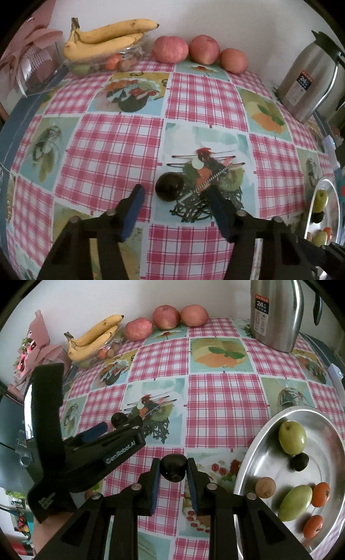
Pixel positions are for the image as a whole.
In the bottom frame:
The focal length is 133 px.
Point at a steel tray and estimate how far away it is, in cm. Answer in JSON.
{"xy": [254, 452], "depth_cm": 11.8}
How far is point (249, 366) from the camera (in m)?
0.189
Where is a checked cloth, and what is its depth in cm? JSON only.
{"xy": [224, 401], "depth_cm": 18.1}
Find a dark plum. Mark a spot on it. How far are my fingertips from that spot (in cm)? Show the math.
Where the fingertips would meet: at (173, 464), depth ~ 12.9 cm
Dark plum: at (174, 468), depth ~ 10.9 cm
Forward = object depth - fingertip depth = 10.9 - 12.9 = -2.0 cm
Right of the fingertips ~ 0.1 cm
Down from the fingertips ~ -0.2 cm
Total distance = sqrt(forward**2 + right**2 + down**2) = sqrt((-2.0)**2 + 0.1**2 + (-0.2)**2) = 2.0 cm
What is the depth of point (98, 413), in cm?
24.6
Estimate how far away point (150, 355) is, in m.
0.261
